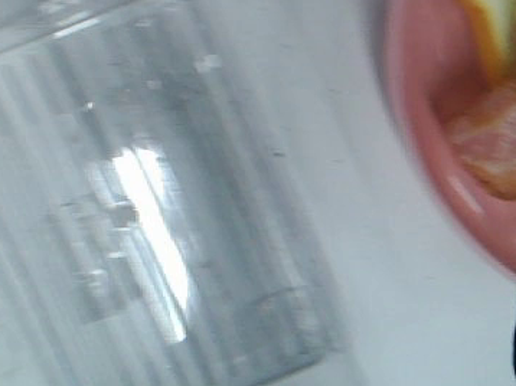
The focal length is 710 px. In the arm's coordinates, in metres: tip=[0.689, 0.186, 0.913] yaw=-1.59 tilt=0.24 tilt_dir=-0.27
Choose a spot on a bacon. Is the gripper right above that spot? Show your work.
Bacon: at (508, 137)
Where the gripper would land: (196, 143)
Offset right in the picture ≈ 0.118 m
Offset up in the picture ≈ 0.009 m
Picture right, in the arm's axes = (cos(yaw), sin(yaw)) = (cos(-1.59), sin(-1.59)) = (-0.019, -1.000)
Picture up, in the arm's axes = (-sin(yaw), cos(yaw)) = (1.000, -0.019)
Move = offset right × picture right + offset up × picture up = 0.118 × (-0.019, -1.000) + 0.009 × (1.000, -0.019) = (0.007, -0.118) m
New position = tip + move = (0.689, 0.186) + (0.007, -0.118) = (0.696, 0.068) m
Distance to move = √(0.007² + (-0.118)²) = 0.118 m
Lined up (within 0.02 m)? 0.118 ≥ 0.02, so no
